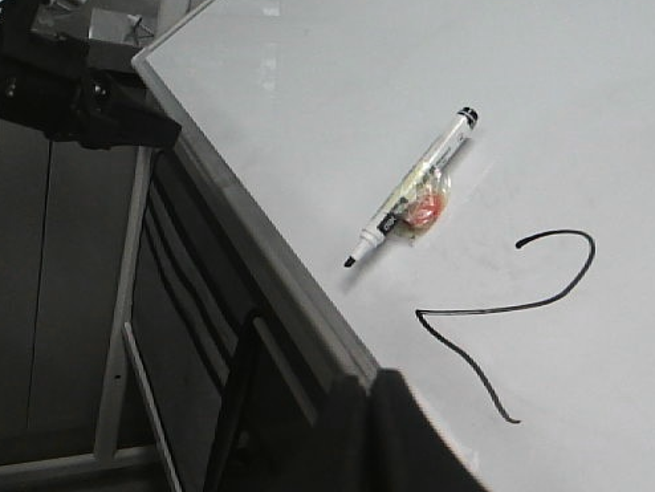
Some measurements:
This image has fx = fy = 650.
**Guess how far the spot at x=626, y=484 is from the lens. Answer in meters.**
I'd estimate 0.268 m.

**Tell me the distance from the viewpoint to the spot at x=312, y=179. Answer in meters.**
Depth: 0.518 m.

**What distance is the spot at x=135, y=352 from the camera at, in meters?**
About 1.040 m.

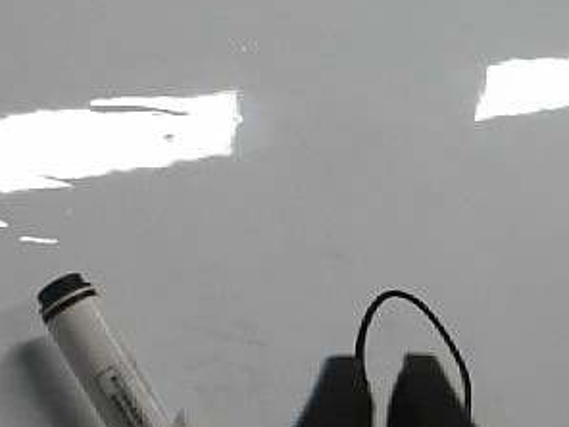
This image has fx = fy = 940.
**Guess how far the spot at x=150, y=291 is from the lens. Answer in meters.**
I'd estimate 0.299 m.

**Tell me the distance from the viewpoint to the spot at x=414, y=406. Answer in meters.**
Depth: 0.098 m.

**What distance is the spot at x=97, y=166 from the camera at, in meters?**
About 0.308 m.

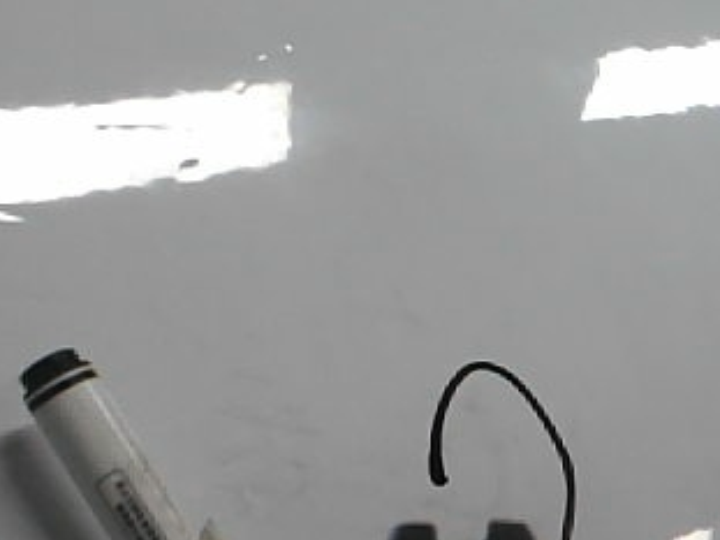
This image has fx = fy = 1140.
**Guess how far the spot at x=133, y=536 is from the lens. Answer in meters.**
I'd estimate 0.238 m.

**Tell me the distance from the viewpoint to the spot at x=103, y=15. Answer in meters.**
Depth: 0.307 m.

**What distance is the spot at x=241, y=392 from the camera at, in meters?**
About 0.283 m.

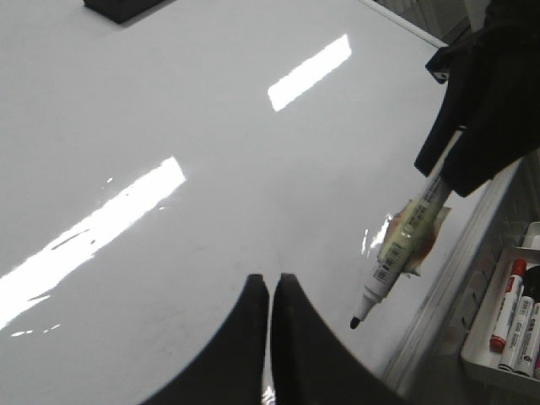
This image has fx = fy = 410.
**Guess how far the spot at x=14, y=282 is from the lens. Answer in meters.**
I'd estimate 0.254 m.

**Tell me the distance from the viewpoint to the spot at x=209, y=203. Answer in meters.**
Depth: 0.326 m.

**What distance is the spot at x=101, y=164 from the camera at, in meters?**
About 0.321 m.

